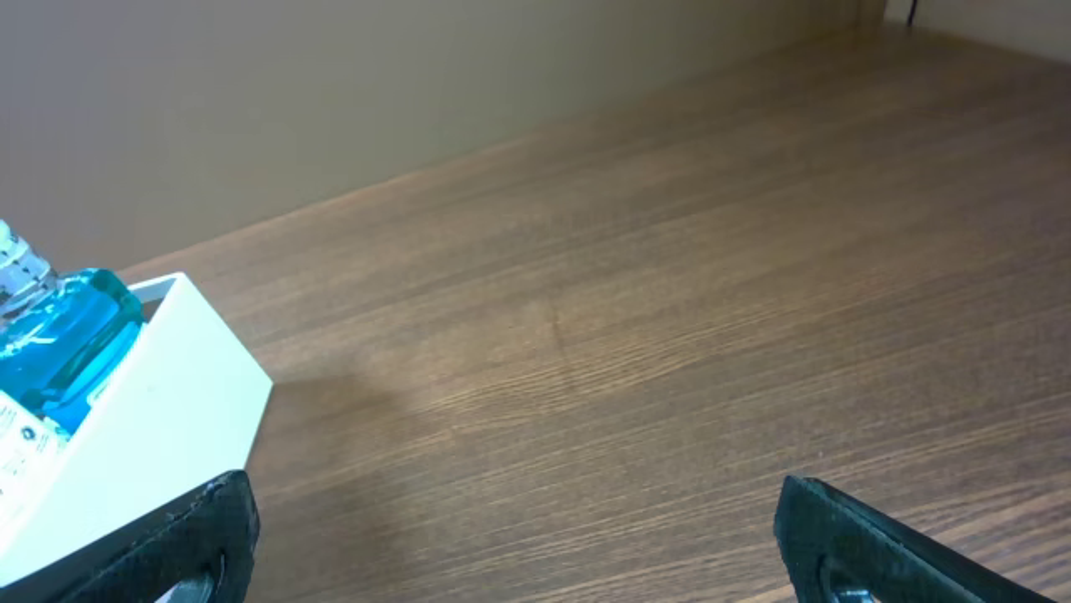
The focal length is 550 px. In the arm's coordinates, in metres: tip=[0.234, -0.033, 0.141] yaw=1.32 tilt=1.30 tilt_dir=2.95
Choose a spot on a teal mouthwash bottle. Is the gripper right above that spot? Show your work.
Teal mouthwash bottle: pixel (72, 319)
Spot straight below the gripper: below the picture
Offset right in the picture ≈ -0.228 m
Offset up in the picture ≈ 0.137 m
Picture right, in the arm's axes = (cos(yaw), sin(yaw)) = (cos(1.32), sin(1.32)) = (0.248, 0.969)
Picture up, in the arm's axes = (-sin(yaw), cos(yaw)) = (-0.969, 0.248)
Move = offset right · picture right + offset up · picture up = -0.228 · (0.248, 0.969) + 0.137 · (-0.969, 0.248) = (-0.189, -0.187) m
New position = tip + move = (0.234, -0.033) + (-0.189, -0.187) = (0.045, -0.220) m
Length of the move = √((-0.189)² + (-0.187)²) = 0.266 m
Lined up (within 0.02 m)? 0.266 ≥ 0.02, so no
